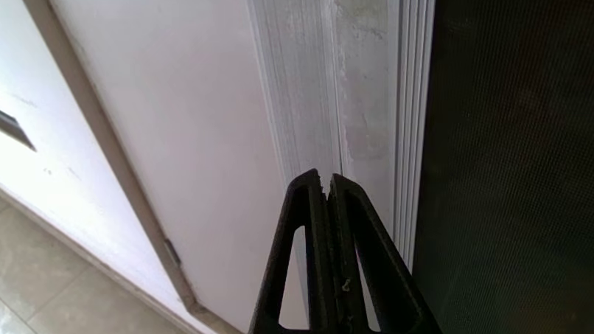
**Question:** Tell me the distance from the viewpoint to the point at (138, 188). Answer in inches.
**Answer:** About 39.6 inches

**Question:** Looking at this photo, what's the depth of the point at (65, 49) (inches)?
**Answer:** About 30.8 inches

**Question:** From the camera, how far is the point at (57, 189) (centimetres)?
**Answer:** About 135.2 centimetres

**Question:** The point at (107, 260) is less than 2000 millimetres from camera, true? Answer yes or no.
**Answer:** Yes

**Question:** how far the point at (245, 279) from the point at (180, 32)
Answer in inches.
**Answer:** About 21.8 inches

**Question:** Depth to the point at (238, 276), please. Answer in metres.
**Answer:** About 0.978 metres

